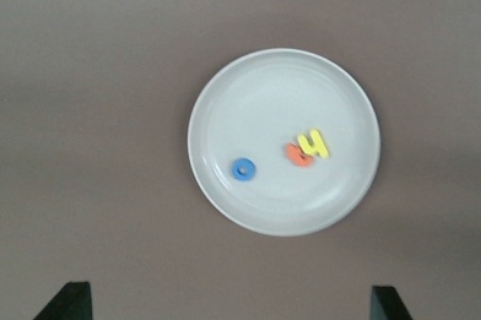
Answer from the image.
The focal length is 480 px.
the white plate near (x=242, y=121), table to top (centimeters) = 1.9
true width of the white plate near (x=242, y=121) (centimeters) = 19.9
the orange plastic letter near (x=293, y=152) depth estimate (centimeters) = 50.9
